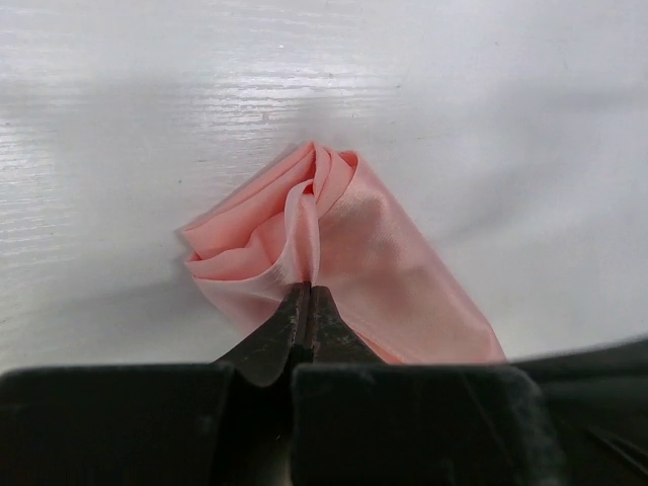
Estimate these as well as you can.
1. The surface at (x=509, y=142) and the surface at (x=205, y=354): which one is nearer to the camera? Reply in plain English.
The nearer to the camera, of the surface at (x=509, y=142) and the surface at (x=205, y=354), is the surface at (x=205, y=354).
2. Depth reading at the surface at (x=209, y=42), in m? Reply in plain English.
The depth of the surface at (x=209, y=42) is 0.143 m.
3. Of the napkin near (x=375, y=262) and the surface at (x=117, y=128), which has the smaller depth? Reply in plain English.
Between the napkin near (x=375, y=262) and the surface at (x=117, y=128), the lens is nearest to the surface at (x=117, y=128).
4. Which is farther out, the surface at (x=179, y=347) or the surface at (x=469, y=171)? Reply in plain English.
In this photo, of the surface at (x=179, y=347) and the surface at (x=469, y=171), the more distant one is the surface at (x=469, y=171).
5. Estimate how far the napkin near (x=375, y=262) lies from the surface at (x=509, y=142) in the physical scene. Report lengths in m. Reply in plain English.
Going straight from the surface at (x=509, y=142) to the napkin near (x=375, y=262) covers 0.116 m.
6. Depth reading at the surface at (x=562, y=412), in m? Reply in plain English.
The camera depth at the surface at (x=562, y=412) is 0.089 m.
7. Between the surface at (x=469, y=171) and the surface at (x=179, y=347), what's the distance, in m? Reply in plain English.
Taking depth into account, the surface at (x=469, y=171) and the surface at (x=179, y=347) are 0.172 m apart.
